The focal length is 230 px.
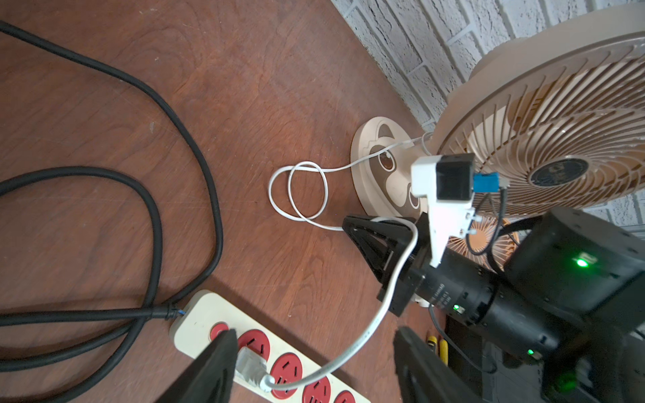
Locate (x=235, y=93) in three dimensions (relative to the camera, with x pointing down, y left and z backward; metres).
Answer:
(-0.125, 0.096, -0.264)

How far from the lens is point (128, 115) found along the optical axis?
7.80 inches

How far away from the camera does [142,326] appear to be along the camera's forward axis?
0.567 feet

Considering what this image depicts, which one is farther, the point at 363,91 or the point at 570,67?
the point at 363,91

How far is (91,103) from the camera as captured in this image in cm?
18.4

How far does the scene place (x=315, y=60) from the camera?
359 mm

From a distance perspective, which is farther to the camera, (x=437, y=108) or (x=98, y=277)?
(x=437, y=108)

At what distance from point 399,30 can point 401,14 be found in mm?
22

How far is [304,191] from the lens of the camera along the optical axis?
30.0 centimetres

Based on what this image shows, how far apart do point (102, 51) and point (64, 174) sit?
4.25 inches

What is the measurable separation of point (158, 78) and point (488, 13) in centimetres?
51.1

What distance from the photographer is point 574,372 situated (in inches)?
7.29

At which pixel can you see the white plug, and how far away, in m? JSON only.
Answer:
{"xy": [249, 366], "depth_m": 0.177}

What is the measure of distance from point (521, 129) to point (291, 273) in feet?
0.904

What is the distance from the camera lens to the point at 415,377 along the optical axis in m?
0.077

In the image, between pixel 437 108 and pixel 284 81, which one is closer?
pixel 284 81

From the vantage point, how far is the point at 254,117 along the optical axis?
0.899 ft

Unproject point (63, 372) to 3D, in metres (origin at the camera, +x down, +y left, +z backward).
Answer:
(0.106, 0.174, -0.153)
